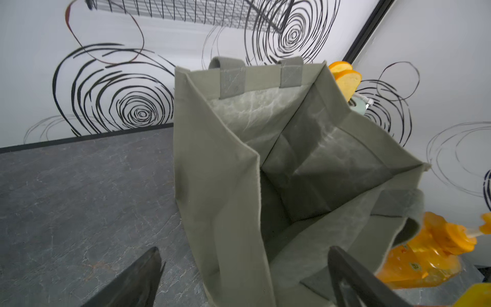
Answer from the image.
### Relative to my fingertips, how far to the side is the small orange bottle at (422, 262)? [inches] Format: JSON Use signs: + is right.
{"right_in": 10.2}

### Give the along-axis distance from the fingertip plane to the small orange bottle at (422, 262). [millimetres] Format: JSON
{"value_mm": 93}

